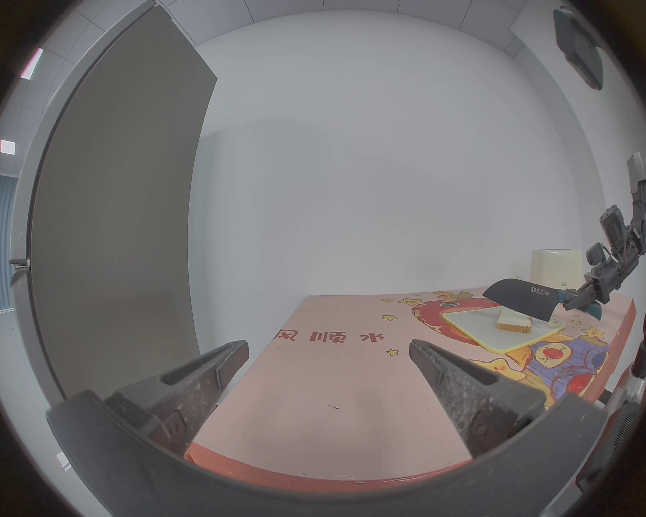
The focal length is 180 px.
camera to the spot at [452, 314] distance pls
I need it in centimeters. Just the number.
35.2
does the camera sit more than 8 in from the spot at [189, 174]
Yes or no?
yes
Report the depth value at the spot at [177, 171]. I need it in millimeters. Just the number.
397
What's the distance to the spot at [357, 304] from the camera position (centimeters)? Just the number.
51.7
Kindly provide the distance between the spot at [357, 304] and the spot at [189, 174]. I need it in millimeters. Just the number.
681
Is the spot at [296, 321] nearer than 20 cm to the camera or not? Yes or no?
no
